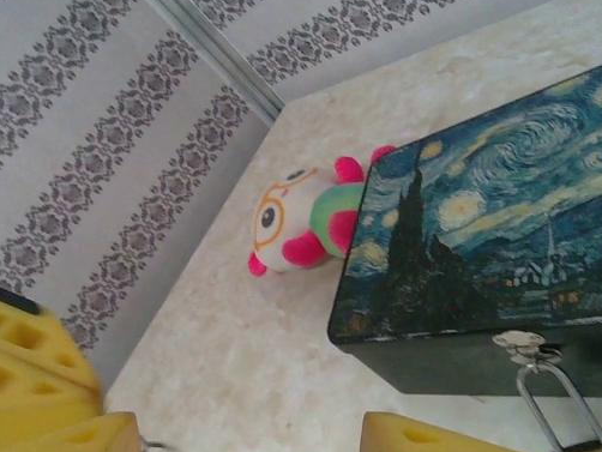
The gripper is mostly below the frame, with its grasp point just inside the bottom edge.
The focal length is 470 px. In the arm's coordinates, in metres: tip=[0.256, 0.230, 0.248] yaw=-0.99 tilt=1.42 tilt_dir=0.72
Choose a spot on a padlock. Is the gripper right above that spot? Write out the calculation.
Padlock: at (581, 451)
Going straight down, the gripper lands: below the image
Offset right in the image ~ 0.028 m
Offset up in the image ~ 0.072 m
Image right, in the arm's axes = (cos(yaw), sin(yaw)) = (cos(-0.99), sin(-0.99)) = (0.549, -0.836)
Image up, in the arm's axes = (-sin(yaw), cos(yaw)) = (0.836, 0.549)
Move = offset right * image right + offset up * image up = 0.028 * (0.549, -0.836) + 0.072 * (0.836, 0.549) = (0.076, 0.016) m
Target = tip + move = (0.256, 0.230) + (0.076, 0.016) = (0.332, 0.246) m
Length of the move = sqrt(0.076**2 + 0.016**2) = 0.078 m
Lined up (within 0.02 m)? 0.078 >= 0.02, so no
